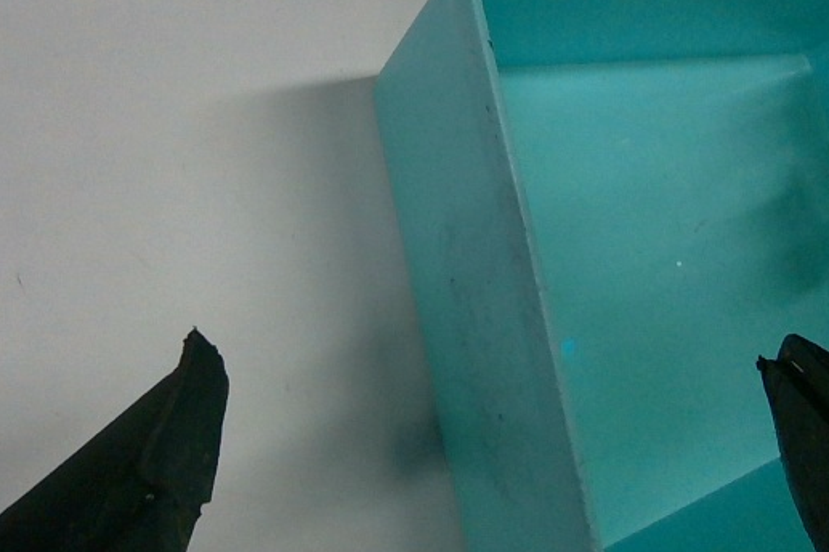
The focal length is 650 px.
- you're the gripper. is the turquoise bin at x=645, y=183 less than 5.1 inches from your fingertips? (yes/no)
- No.
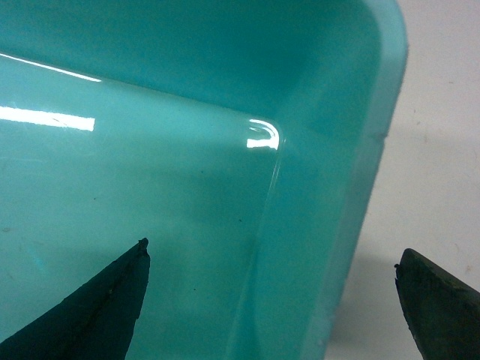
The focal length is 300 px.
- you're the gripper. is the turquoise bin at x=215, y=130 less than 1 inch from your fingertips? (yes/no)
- No.
